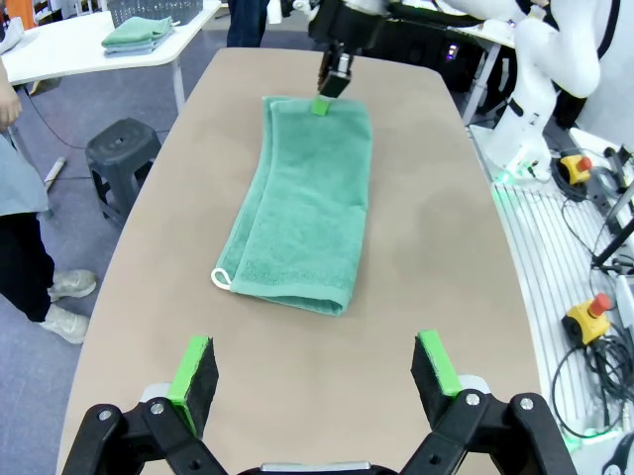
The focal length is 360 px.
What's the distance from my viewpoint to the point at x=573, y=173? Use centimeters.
82.9
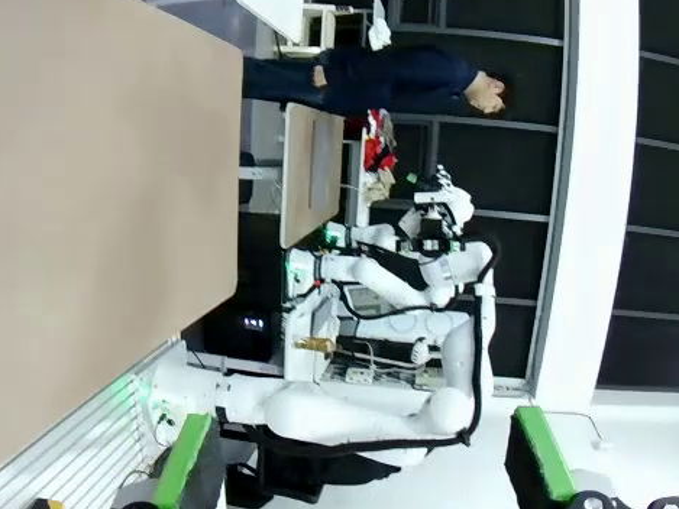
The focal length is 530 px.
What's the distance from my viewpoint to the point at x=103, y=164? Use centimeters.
69.8
